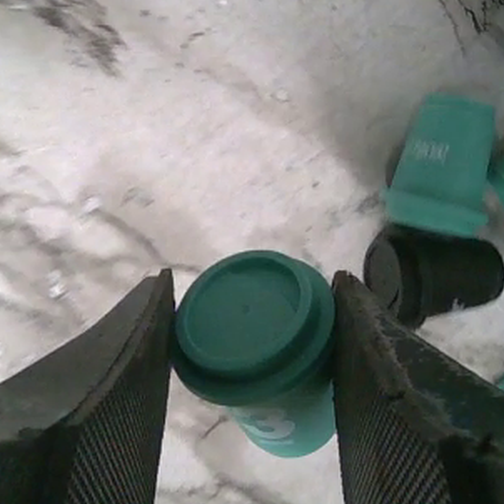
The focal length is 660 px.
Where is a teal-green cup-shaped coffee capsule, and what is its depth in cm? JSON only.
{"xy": [252, 349], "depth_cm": 12.9}
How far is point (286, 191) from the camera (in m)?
0.232
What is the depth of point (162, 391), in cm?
12.1
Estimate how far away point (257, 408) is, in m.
0.129
